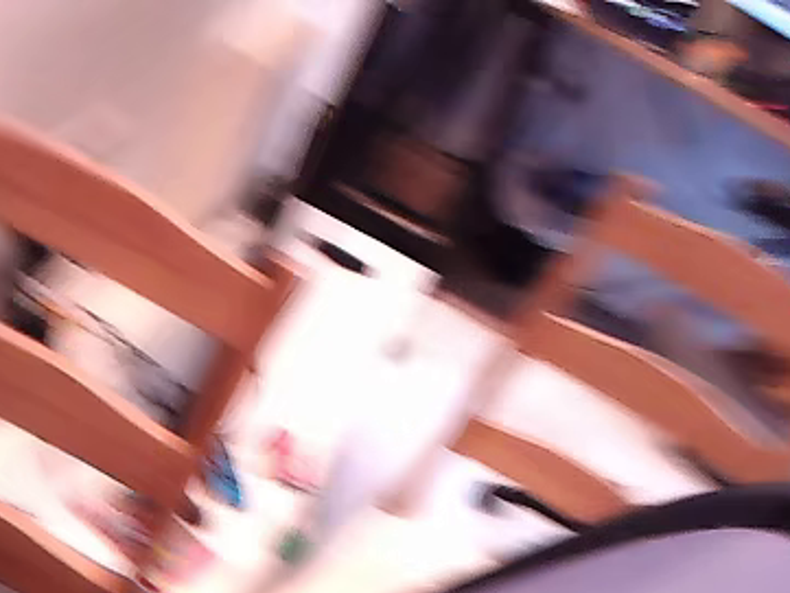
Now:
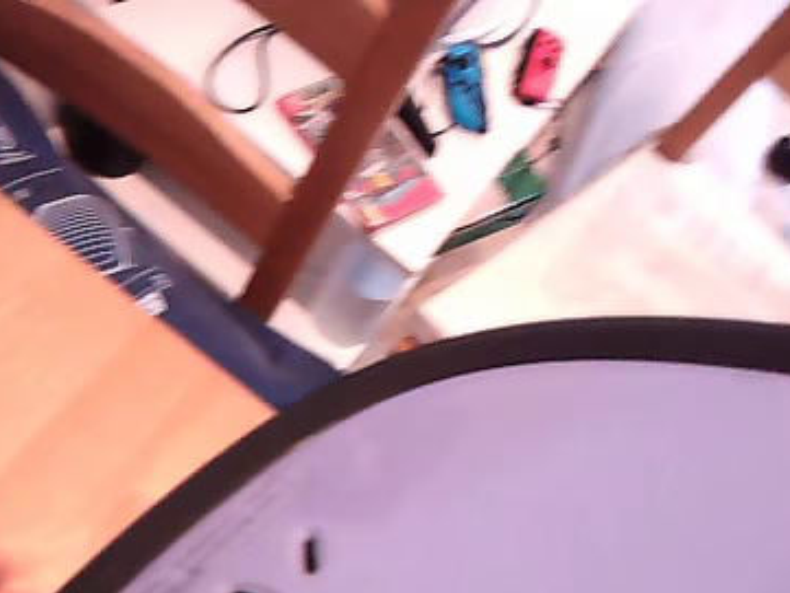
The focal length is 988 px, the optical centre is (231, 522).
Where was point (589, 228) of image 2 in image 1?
[352, 579]
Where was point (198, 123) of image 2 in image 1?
[30, 540]
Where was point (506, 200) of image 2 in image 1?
[283, 563]
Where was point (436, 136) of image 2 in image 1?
[210, 518]
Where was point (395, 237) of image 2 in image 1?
out of view
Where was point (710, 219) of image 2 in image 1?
[443, 560]
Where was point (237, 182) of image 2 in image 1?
[61, 582]
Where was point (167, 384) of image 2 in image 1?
out of view
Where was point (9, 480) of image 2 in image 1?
out of view
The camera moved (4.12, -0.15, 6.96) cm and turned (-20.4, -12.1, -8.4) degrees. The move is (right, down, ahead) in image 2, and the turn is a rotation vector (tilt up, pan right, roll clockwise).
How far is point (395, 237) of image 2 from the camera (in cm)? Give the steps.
In image 1: out of view, so can't triangulate
Estimated depth ≈ 101.0 cm
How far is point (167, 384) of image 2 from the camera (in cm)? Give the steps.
In image 1: out of view, so can't triangulate
Estimated depth ≈ 44.8 cm
